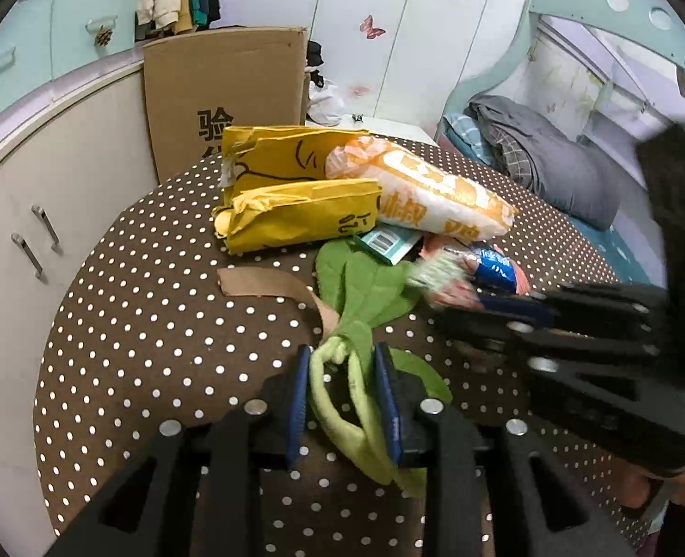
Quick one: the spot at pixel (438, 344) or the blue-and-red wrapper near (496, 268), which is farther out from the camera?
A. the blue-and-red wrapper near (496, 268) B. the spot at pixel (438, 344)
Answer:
A.
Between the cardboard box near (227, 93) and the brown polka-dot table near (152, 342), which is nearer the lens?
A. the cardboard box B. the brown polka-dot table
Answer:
B.
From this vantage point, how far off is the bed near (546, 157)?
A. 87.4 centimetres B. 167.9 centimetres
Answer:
A.
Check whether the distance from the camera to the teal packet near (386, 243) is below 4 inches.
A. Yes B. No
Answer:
B.
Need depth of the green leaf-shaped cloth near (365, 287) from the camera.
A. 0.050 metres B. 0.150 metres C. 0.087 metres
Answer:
B.
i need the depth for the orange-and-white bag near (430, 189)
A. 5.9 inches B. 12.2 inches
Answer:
A.
